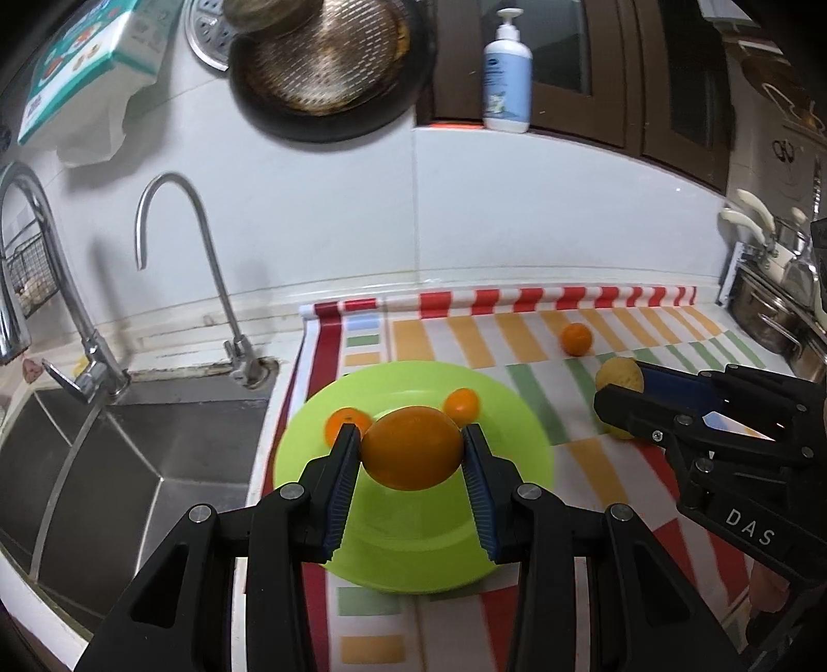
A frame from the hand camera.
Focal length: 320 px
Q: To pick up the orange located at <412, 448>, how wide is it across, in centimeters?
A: Around 3.6cm
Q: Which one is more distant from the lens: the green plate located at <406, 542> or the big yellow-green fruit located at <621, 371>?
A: The green plate
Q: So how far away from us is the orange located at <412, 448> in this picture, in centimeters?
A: Around 10.3cm
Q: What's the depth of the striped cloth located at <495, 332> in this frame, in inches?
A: Around 15.6in
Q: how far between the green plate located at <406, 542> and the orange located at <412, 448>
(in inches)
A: Around 5.1in
